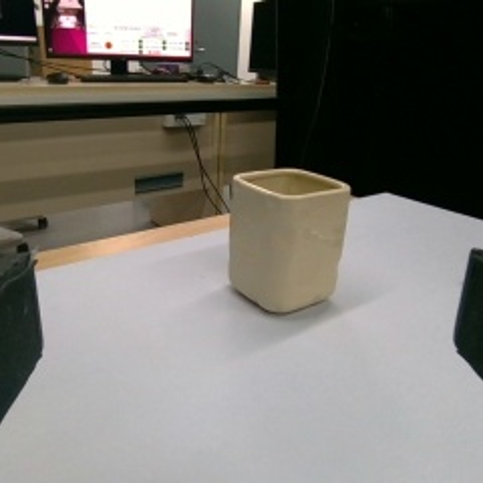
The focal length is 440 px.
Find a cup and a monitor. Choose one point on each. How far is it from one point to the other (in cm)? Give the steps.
Cup: pixel (288, 202), depth: about 33.0 cm
Monitor: pixel (117, 31), depth: about 172.0 cm
Offset in the image plane: about 89.5 cm
Depth offset = 172.0 - 33.0 = 139.0 cm
Total distance = sqrt(offset in the image plane^2 + depth offset^2) = sqrt(89.5^2 + 139.0^2) = 165.3 cm
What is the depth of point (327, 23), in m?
1.377
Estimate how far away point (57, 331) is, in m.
0.347
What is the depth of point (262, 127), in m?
1.820
